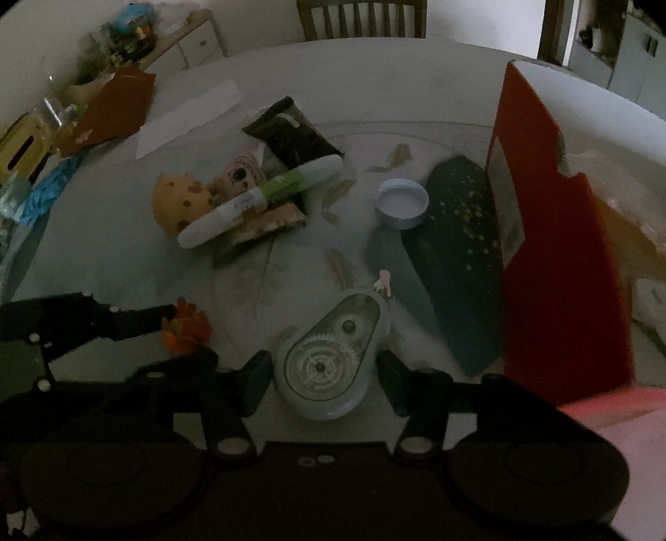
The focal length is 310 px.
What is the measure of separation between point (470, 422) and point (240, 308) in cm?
16.5

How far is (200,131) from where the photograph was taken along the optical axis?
33.3 cm

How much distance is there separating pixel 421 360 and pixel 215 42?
4.206 feet

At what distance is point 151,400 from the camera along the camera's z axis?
0.073 m

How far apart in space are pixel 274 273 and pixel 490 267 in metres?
0.153

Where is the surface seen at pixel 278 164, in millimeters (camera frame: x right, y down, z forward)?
(-43, -106, 259)

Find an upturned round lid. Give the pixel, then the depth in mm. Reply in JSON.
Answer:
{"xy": [401, 204], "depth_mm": 221}

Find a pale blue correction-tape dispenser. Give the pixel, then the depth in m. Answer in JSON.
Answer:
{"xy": [333, 354], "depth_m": 0.139}

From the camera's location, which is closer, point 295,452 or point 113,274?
point 295,452

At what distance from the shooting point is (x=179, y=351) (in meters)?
0.186

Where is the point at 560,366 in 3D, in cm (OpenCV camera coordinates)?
(9.6, 3.3, 9.7)

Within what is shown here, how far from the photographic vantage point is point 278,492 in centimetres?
4.4

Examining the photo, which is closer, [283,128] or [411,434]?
[411,434]

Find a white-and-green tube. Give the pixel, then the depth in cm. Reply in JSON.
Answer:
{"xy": [262, 199], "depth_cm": 21.1}

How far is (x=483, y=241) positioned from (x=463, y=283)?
0.041m

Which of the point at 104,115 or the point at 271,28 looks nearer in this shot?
the point at 104,115

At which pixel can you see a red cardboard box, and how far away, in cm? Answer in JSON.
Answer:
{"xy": [553, 249], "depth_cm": 11.5}

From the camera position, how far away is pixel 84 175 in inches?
14.45

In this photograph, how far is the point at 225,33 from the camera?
0.875 m

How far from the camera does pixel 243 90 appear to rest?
36.8 centimetres

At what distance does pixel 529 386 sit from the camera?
124 millimetres

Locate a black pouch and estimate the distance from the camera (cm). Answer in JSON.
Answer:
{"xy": [295, 133], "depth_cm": 23.8}
